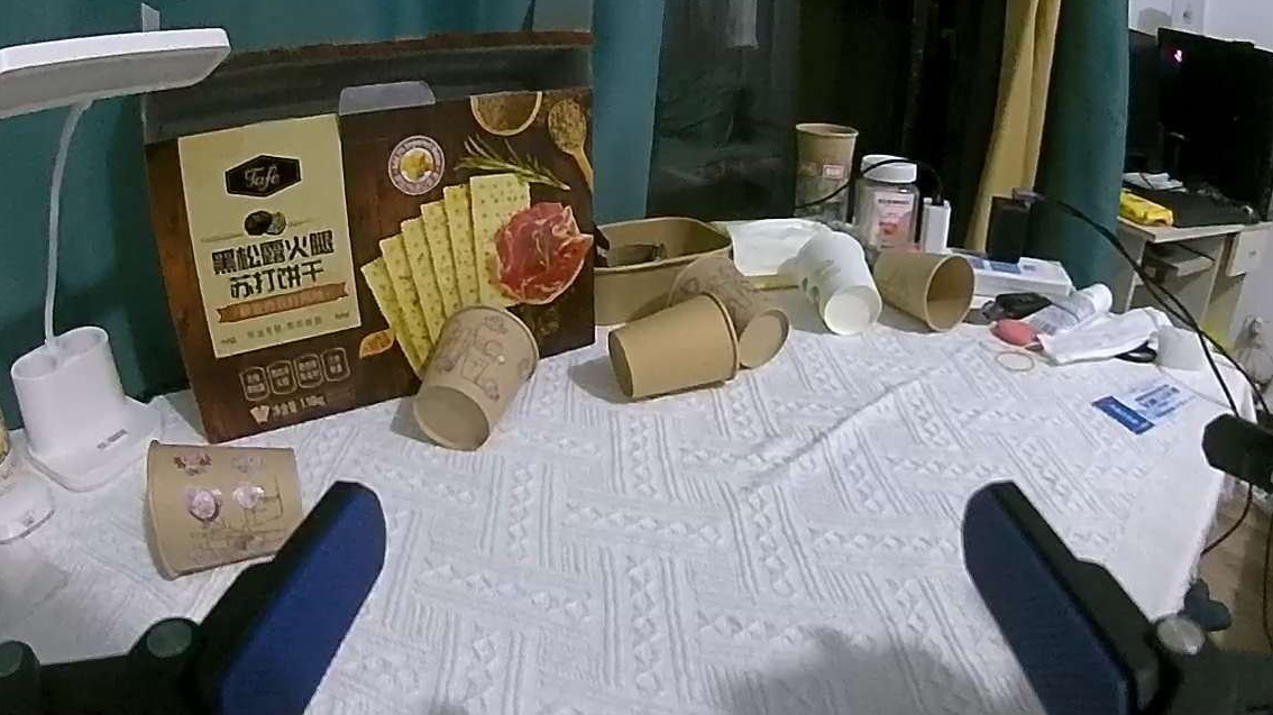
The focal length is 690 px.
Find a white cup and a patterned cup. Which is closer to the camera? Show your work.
White cup: pixel (836, 280), depth: about 61.6 cm
Patterned cup: pixel (472, 377), depth: about 43.6 cm
Compare the depths: 43.6 < 61.6
Closer: patterned cup
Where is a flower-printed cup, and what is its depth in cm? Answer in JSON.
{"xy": [220, 507], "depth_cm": 29.0}
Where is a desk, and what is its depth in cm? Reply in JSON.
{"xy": [679, 644], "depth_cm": 30.3}
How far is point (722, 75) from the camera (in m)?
1.524
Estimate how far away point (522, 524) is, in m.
0.382
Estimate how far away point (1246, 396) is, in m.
0.512
